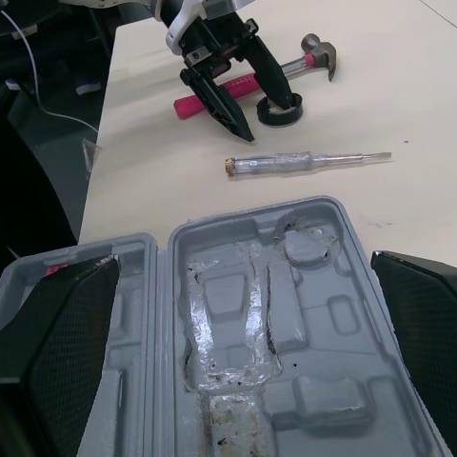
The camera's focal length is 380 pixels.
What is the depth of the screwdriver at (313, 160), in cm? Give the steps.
Physical span ≈ 12.9 cm
Opposite edges: (226, 167), (390, 155)
Apparent span = √((390 - 226)² + (167 - 155)²) = 164 px
Depth = focal length × physical span / apparent span = 380 × 12.9 / 164 = 29.9 cm
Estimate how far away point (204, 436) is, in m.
0.183
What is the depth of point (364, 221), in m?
0.253
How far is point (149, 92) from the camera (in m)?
0.446
